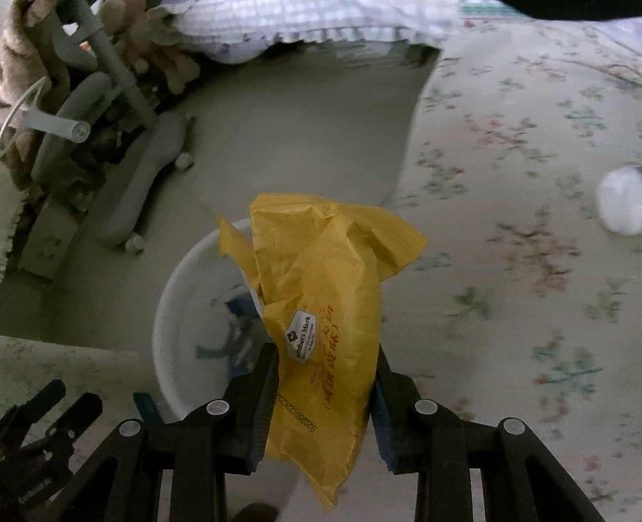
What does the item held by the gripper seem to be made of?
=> It seems to be made of thin, crinkly plastic.
So how far away from us is the flowered bedspread at (522,169) in this picture? A rough figure will do.
=> 0.14 m.
Find the distance between the flowered bedspread at (522,169) and the yellow wrapper at (321,305). A rough figure will do.
=> 0.19 m.
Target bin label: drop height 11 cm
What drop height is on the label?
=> 11 cm
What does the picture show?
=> A gripper holds a crumpled yellow wrapper above a round white container, beside a bed with a flowered cover.
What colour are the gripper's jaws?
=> Mostly black
Pixel (516,174) further away than the yellow wrapper at (321,305)? (Y/N)
=> Y.
What's the camera's distance to pixel (369,362)? A rough figure will do.
=> 0.09 m.
